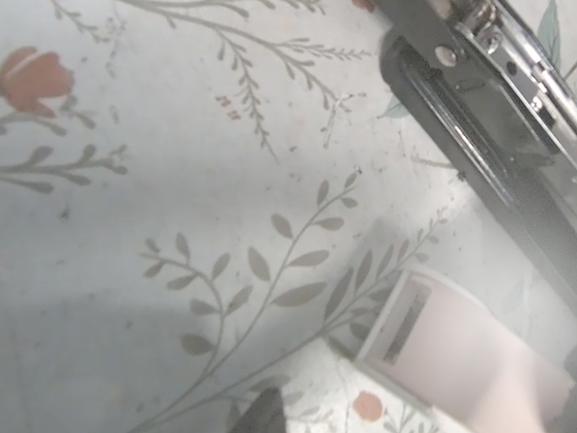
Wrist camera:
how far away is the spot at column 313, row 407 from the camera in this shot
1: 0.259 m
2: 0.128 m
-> 2
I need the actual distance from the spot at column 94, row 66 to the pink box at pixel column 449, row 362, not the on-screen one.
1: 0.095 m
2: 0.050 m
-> 1
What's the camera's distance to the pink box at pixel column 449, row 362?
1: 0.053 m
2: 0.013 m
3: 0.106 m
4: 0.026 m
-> 3
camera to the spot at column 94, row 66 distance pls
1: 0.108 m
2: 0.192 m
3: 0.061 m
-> 1
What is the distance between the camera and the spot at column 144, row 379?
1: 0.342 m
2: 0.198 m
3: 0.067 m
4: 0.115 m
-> 4
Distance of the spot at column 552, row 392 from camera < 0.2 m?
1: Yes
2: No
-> 1
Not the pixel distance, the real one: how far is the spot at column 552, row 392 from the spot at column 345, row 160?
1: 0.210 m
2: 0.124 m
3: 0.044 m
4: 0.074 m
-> 4
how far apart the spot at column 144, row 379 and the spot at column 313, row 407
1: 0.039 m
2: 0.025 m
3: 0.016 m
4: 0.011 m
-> 1
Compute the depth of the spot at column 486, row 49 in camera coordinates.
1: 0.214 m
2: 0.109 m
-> 2
